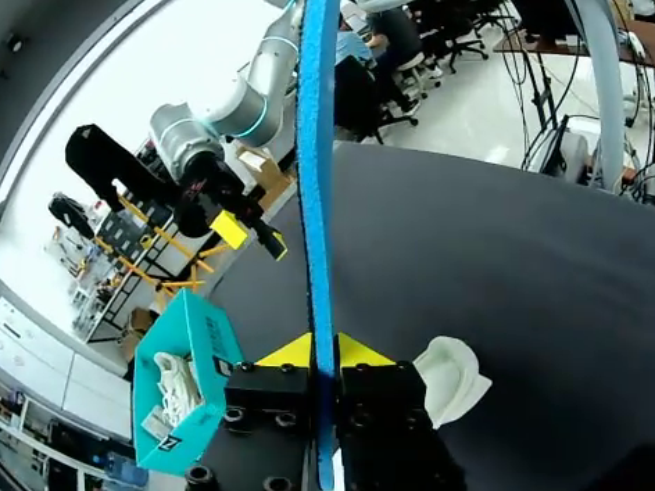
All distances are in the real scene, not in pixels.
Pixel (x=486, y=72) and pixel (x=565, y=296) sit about 107.4 inches from each other.
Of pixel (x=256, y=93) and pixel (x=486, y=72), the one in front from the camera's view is pixel (x=256, y=93).
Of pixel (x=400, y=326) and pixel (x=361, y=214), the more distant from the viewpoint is pixel (x=361, y=214).
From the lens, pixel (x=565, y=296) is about 12.1 inches away.
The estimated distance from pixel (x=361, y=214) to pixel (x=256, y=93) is 14.7 inches.
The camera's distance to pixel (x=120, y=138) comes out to 91.8 inches.
